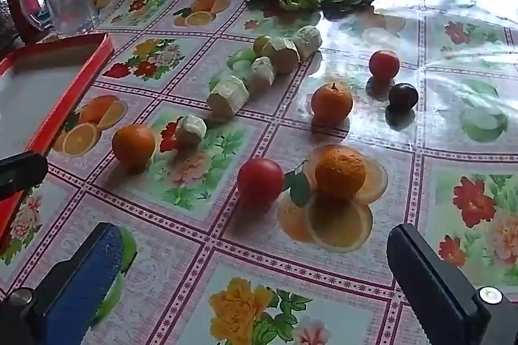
If you ran np.fliplr on the photo, which side would the red-rimmed tray at column 57, row 72 appear on, right or left?
Answer: right
When pixel columns are numbered from the right, which object has the smaller column index, the orange at column 132, row 145 or the red tomato at column 260, row 177?
Answer: the red tomato
If an object at the centre and the orange at column 132, row 145 were listed from right to left, would the orange at column 132, row 145 be listed after or before the centre object?
Answer: after
